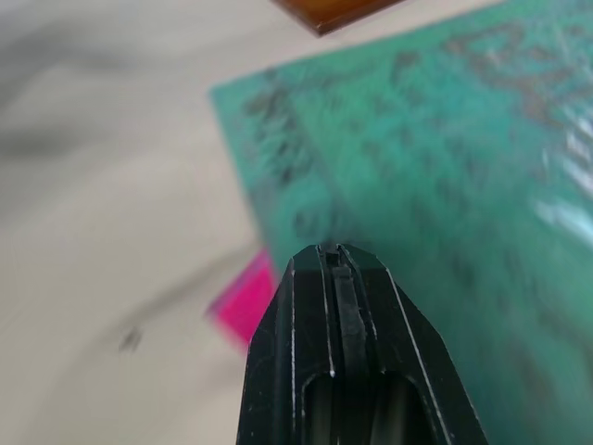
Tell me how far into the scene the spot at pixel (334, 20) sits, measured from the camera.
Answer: 224 mm
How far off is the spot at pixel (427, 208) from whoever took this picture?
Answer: 107 mm
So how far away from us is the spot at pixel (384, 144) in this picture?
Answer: 133 mm
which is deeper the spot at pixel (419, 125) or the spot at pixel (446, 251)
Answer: the spot at pixel (419, 125)
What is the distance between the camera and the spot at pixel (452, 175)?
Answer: 121 mm
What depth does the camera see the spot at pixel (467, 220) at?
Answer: 108 mm
